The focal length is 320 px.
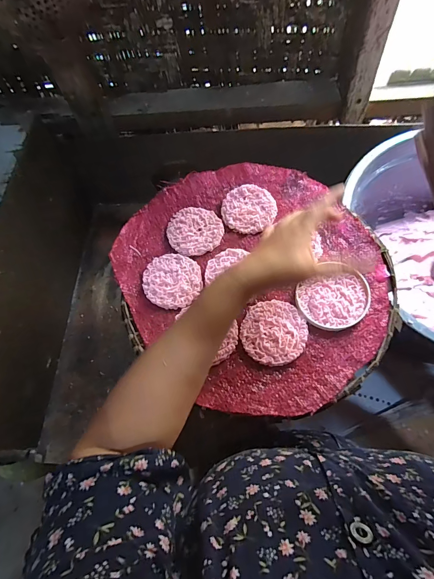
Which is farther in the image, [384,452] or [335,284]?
[335,284]

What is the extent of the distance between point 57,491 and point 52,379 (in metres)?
0.412

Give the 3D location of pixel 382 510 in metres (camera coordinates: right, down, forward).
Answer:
(0.117, 0.157, 0.230)

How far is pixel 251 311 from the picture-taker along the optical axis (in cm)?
40.6

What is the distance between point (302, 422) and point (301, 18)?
71.4 cm

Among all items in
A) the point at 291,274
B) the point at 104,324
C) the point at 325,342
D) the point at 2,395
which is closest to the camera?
the point at 291,274

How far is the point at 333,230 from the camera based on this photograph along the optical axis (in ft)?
1.450

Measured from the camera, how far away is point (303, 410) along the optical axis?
347 millimetres

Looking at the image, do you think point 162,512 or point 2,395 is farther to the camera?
point 2,395

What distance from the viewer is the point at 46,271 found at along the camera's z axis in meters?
0.598

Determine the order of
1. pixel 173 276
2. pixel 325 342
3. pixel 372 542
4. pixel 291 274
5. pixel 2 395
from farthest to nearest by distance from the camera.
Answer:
pixel 2 395, pixel 173 276, pixel 325 342, pixel 291 274, pixel 372 542

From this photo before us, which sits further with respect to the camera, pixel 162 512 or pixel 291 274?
pixel 291 274

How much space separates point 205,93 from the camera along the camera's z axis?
0.677 meters

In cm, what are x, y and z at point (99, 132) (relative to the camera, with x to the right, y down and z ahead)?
(-23.4, -31.2, 64.6)

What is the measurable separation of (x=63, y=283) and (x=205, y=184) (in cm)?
36.1

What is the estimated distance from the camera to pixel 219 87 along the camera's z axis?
0.704 metres

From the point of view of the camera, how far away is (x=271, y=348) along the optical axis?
1.241 feet

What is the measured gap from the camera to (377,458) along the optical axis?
0.293 m

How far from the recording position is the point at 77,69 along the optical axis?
1.796 ft

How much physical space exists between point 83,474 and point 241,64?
2.469 ft

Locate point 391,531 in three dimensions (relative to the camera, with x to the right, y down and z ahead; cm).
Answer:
(11.4, 15.9, 21.2)

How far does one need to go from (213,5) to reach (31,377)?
0.724 meters

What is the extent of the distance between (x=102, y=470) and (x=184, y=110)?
632 millimetres
